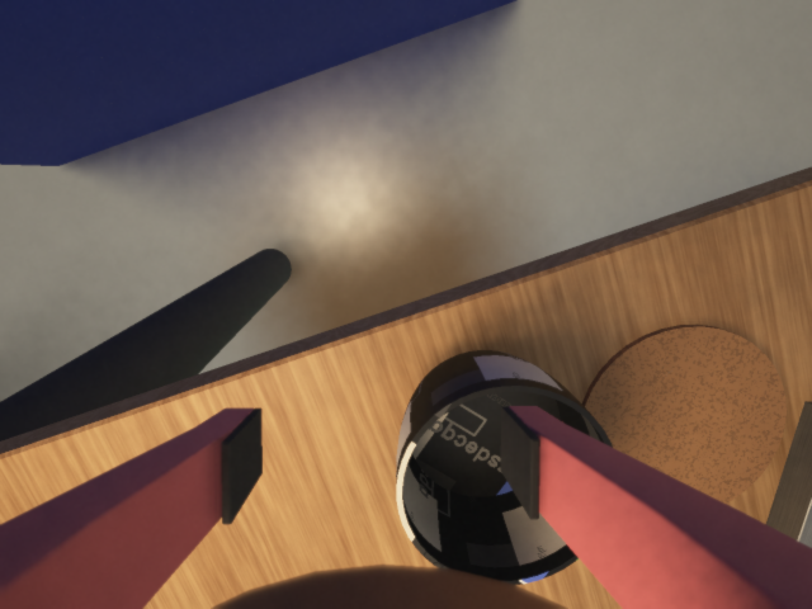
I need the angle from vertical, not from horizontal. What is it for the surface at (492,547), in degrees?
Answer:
2
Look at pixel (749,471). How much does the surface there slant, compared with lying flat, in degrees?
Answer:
0
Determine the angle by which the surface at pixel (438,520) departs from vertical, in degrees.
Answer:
4
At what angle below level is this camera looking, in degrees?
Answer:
77
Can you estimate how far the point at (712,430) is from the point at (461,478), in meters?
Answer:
0.13
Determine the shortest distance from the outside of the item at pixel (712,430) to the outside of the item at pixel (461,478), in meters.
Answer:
0.01
